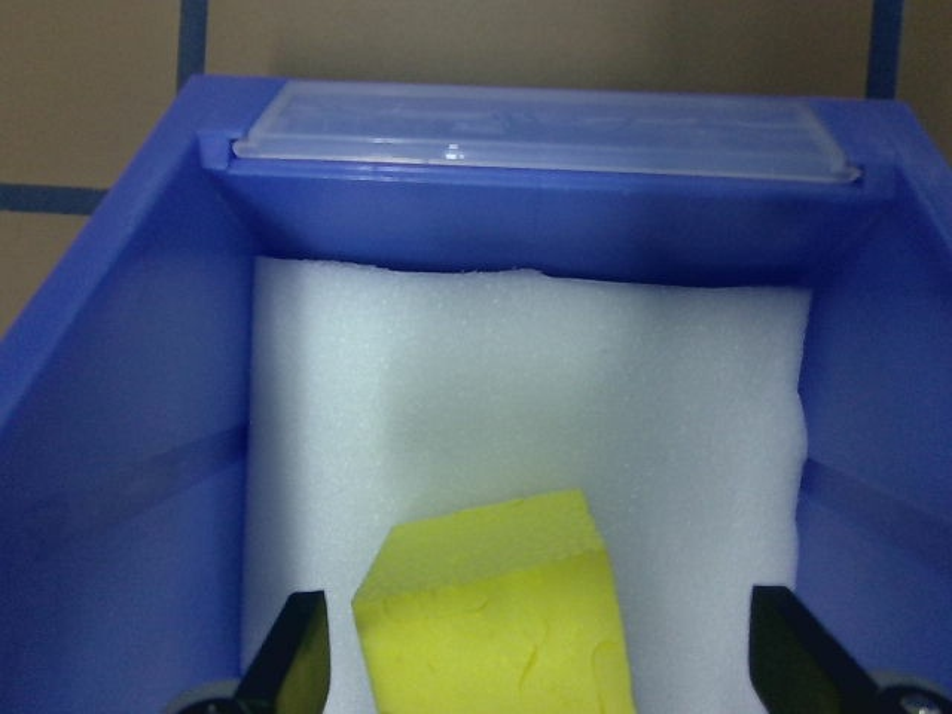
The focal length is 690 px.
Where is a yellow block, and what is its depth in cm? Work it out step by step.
Location: (487, 613)
Edges: (362, 647), (614, 598)
Span in the image = sqrt((614 - 362)^2 + (647 - 598)^2) = 257 px
Physical span ≈ 5.9 cm
Distance from the camera = focal length * physical span / span in the image = 690 * 5.9 / 257 = 15.8 cm
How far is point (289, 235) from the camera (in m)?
0.212
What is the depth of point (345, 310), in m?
0.220
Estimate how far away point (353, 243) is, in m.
0.213
